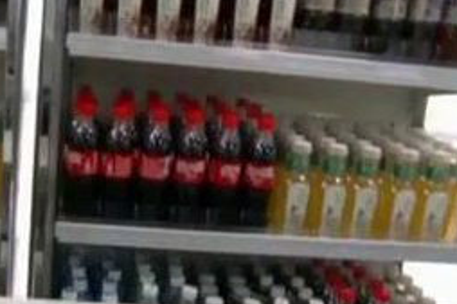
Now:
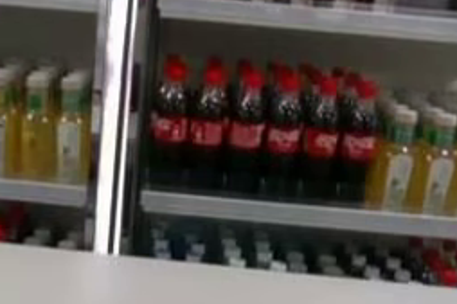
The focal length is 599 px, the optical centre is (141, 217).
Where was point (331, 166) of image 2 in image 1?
[236, 194]
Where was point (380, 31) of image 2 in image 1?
[275, 68]
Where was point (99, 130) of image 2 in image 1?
[12, 164]
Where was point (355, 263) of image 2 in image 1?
[263, 283]
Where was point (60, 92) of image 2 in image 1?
out of view
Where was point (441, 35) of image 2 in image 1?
[329, 72]
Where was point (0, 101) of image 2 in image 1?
out of view
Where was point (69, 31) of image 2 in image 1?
out of view
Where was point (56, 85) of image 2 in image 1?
out of view
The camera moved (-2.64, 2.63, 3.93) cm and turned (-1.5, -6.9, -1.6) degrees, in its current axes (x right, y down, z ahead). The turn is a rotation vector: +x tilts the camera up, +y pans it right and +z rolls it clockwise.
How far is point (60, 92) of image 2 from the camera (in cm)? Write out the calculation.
Same point in image 1: out of view, so can't triangulate
Depth by eye ≈ 117.0 cm
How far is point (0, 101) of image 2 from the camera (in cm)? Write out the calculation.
Same point in image 1: out of view, so can't triangulate
Depth by eye ≈ 113.9 cm
